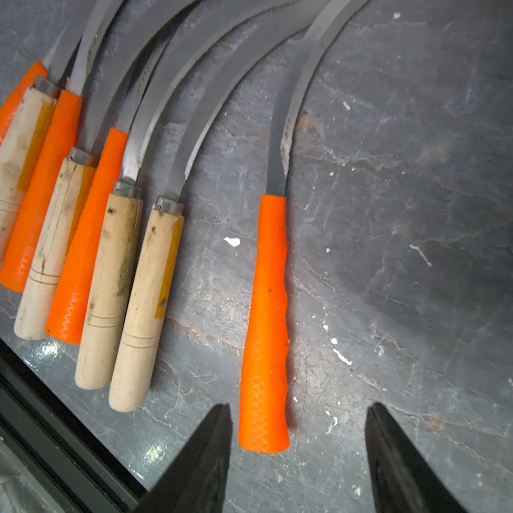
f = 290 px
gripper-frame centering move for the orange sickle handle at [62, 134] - left by 17.1 cm and up by 6.9 cm
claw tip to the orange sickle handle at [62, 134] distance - 24.2 cm
